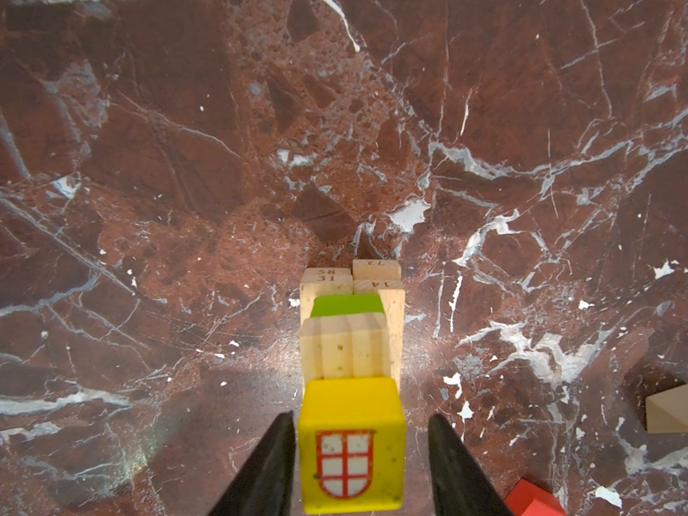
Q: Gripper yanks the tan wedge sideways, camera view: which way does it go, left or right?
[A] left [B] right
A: [A]
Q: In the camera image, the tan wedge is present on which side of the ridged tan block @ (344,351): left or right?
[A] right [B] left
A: [A]
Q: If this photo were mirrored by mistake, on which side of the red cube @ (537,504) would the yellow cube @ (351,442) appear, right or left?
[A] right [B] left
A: [A]
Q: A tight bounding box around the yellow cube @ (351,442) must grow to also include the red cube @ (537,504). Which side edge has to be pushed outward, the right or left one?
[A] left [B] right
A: [B]
